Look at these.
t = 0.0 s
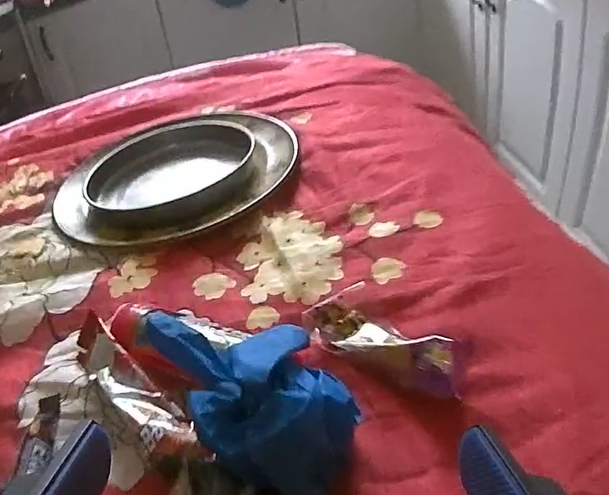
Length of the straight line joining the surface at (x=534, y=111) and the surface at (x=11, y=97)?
Best guess: 135.6 cm.
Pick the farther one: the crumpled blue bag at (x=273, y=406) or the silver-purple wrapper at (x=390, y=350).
That's the silver-purple wrapper.
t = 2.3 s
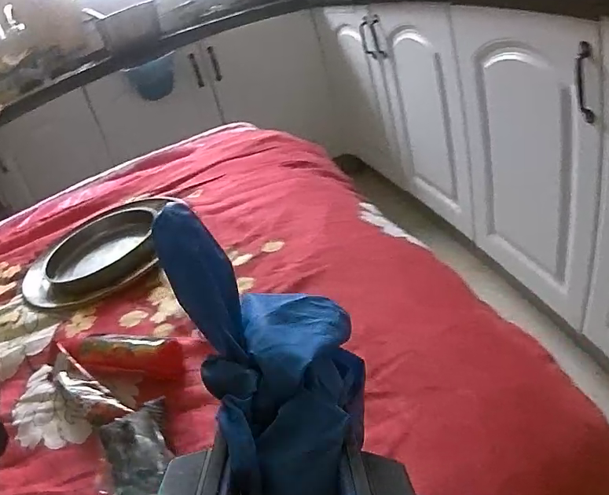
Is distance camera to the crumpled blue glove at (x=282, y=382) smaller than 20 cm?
yes
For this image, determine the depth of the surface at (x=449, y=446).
Looks like 21.5 cm.
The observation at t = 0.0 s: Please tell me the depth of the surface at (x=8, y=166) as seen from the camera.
It's 43.1 cm away.
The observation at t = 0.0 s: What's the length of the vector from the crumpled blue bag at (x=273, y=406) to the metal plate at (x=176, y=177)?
Estimated: 26.5 cm.
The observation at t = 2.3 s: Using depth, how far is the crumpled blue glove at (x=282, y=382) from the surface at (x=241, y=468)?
Just about 2.1 cm.
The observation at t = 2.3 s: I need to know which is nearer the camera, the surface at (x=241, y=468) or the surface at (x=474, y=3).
The surface at (x=241, y=468) is closer to the camera.
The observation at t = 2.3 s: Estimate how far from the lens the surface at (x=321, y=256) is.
That's 36.8 cm.
